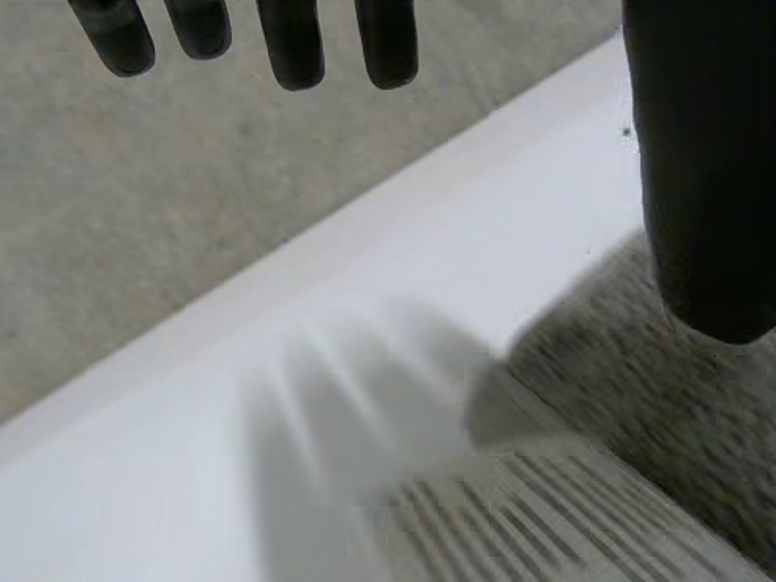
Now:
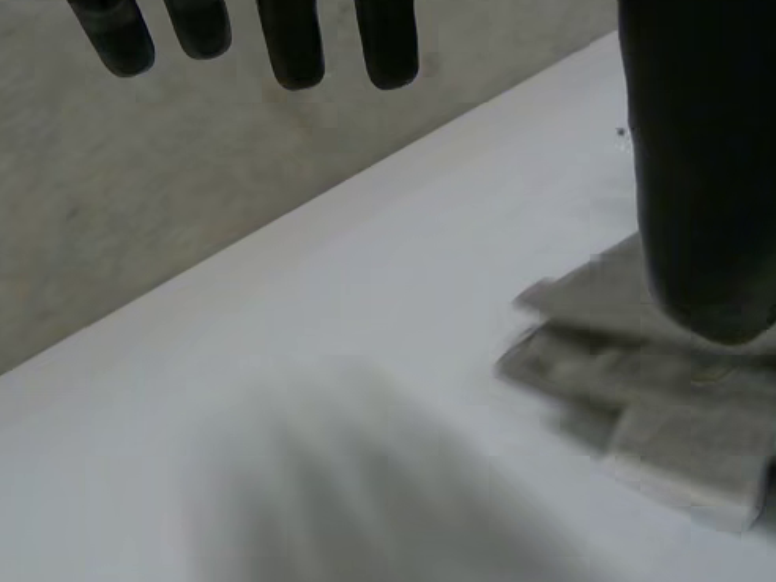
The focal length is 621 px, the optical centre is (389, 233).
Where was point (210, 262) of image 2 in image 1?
[395, 180]
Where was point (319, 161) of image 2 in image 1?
[507, 63]
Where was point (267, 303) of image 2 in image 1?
[507, 194]
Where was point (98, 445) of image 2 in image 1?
[340, 356]
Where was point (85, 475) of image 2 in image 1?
[338, 389]
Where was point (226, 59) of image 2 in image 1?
out of view
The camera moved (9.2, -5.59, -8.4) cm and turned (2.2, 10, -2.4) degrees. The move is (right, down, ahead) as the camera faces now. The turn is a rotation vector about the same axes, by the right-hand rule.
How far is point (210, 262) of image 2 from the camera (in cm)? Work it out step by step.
Same point in image 1: (395, 180)
Lens distortion: small
Corrected for the turn = (395, 180) rotated by (-2.2, -10, 2.4) degrees = (288, 201)
Disparity in x = 288 − 210 = 78 px
Pixels from centre = 288 − 389 = -101 px
Depth = (focal length × move right − pixels from centre × move ahead) ÷ disparity = (621 × 9.2 − (-101) × (-8.4)) ÷ 78 = (5713.2 − 848.4) ÷ 78 = 4864.8 ÷ 78 = 62.4 cm
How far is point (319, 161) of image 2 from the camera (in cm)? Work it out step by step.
Same point in image 1: (507, 63)
Lens distortion: small
Corrected for the turn = (507, 63) rotated by (-2.2, -10, 2.4) degrees = (403, 94)
Disparity in x = 403 − 319 = 84 px
Pixels from centre = 403 − 389 = 14 px
Depth = (focal length × move right − pixels from centre × move ahead) ÷ disparity = (621 × 9.2 − 14 × (-8.4)) ÷ 84 = (5713.2 − (-117.6)) ÷ 84 = 5830.8 ÷ 84 = 69.4 cm
